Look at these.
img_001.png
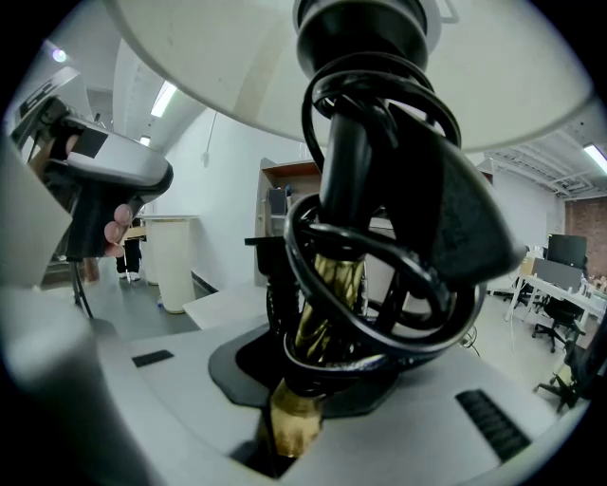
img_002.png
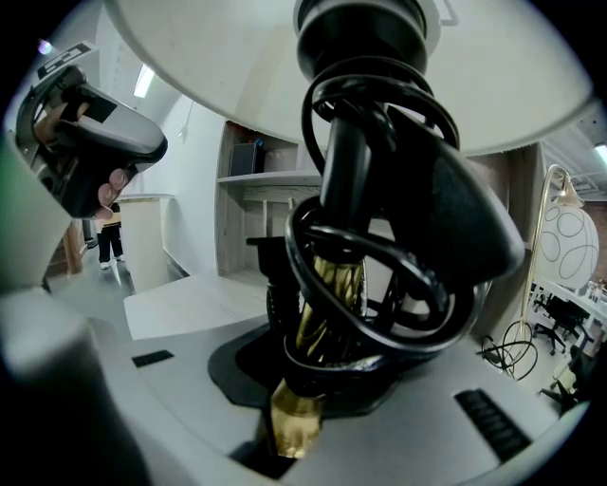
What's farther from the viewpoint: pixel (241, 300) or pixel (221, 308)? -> pixel (241, 300)
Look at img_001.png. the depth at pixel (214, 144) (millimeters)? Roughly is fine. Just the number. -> 991
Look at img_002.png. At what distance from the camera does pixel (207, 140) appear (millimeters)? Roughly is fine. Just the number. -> 637
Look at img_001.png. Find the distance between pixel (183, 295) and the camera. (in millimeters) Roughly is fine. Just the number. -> 825
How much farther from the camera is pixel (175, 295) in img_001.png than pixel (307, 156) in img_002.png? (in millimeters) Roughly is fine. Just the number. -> 500
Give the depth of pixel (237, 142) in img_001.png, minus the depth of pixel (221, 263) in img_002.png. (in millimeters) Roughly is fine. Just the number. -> 388
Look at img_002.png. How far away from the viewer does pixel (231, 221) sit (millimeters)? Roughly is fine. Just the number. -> 464
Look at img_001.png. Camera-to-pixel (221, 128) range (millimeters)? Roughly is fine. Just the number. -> 944
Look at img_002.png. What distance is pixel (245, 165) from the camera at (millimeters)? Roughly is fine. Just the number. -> 374
